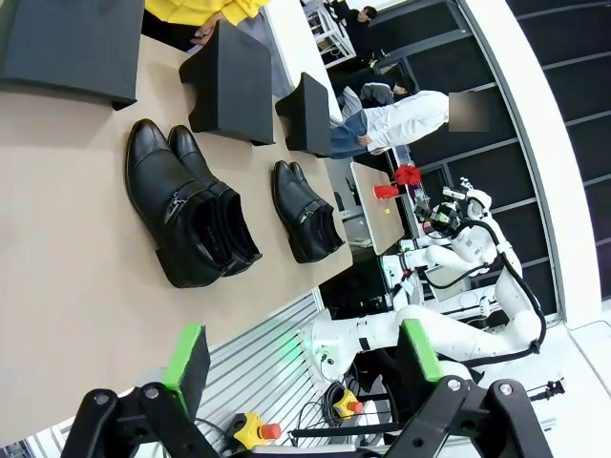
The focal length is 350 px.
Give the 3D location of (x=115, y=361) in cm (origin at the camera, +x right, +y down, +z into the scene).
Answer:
(-23.4, 15.6, 36.3)

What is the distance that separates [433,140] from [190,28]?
3.812 m

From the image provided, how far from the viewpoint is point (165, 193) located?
44.4cm

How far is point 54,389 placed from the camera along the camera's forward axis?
10.94 inches

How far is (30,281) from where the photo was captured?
29.0 centimetres

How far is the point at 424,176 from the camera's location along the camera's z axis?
4175mm

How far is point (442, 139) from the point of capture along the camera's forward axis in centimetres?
399.4

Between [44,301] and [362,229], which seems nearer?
[44,301]

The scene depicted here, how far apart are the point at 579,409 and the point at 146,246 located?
3.225 metres

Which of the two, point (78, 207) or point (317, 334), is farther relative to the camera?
point (317, 334)

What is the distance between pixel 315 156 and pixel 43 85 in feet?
3.144

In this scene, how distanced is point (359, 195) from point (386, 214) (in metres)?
0.532

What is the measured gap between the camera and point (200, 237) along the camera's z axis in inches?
19.06

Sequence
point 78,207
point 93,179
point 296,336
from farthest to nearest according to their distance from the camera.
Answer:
point 296,336, point 93,179, point 78,207

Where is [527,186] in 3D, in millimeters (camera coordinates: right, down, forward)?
(2690, -576, 3564)

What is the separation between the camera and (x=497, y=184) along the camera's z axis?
3753 millimetres

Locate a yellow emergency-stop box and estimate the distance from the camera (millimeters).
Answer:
(250, 432), 636 millimeters

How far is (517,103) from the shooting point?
10.605 ft
